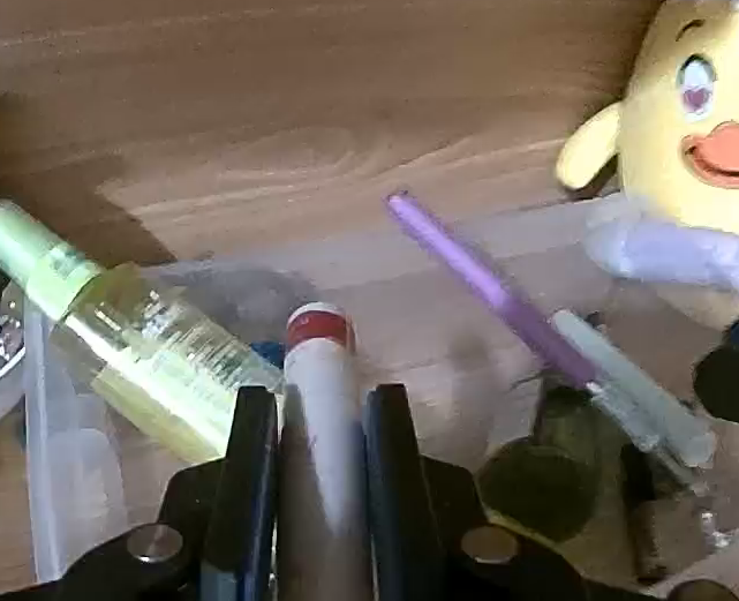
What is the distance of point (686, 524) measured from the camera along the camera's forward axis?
0.782 feet

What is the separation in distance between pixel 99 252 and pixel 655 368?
0.26 m

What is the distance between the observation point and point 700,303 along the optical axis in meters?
0.29

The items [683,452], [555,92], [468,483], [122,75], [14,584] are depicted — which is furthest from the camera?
[555,92]

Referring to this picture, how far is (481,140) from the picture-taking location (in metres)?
0.37

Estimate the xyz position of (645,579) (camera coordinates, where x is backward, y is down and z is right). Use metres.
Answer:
(-0.229, 0.102, 0.100)

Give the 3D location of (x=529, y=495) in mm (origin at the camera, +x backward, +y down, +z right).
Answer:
(-218, 63, 52)

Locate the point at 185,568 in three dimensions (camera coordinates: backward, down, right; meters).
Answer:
(-0.079, 0.032, -0.021)

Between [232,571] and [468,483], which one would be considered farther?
[468,483]

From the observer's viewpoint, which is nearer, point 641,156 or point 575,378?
point 575,378

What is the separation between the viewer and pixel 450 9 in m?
0.31

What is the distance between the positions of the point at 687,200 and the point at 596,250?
4.9 centimetres

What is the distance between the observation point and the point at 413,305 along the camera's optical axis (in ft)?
1.06

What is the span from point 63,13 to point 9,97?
0.04 metres

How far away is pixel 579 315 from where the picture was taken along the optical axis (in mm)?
331

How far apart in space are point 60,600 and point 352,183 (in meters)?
0.30

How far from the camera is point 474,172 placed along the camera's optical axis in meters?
0.38

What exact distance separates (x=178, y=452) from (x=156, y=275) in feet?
0.21

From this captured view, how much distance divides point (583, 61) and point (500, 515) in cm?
25.4

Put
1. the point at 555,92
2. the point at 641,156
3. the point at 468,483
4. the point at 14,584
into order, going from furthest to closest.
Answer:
the point at 555,92 → the point at 641,156 → the point at 14,584 → the point at 468,483

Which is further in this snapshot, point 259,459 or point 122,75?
point 122,75

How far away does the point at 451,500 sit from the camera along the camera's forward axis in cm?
9.5

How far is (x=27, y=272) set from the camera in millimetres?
196
